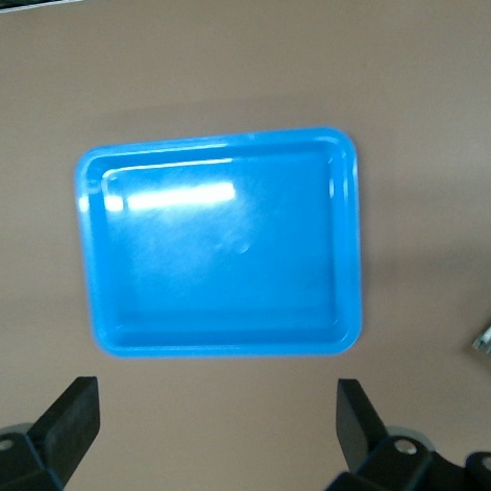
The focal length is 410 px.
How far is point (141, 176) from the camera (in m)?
0.504
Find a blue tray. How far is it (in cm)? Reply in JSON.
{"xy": [219, 244], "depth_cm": 50.6}
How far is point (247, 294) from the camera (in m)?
0.511
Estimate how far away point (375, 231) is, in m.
0.485
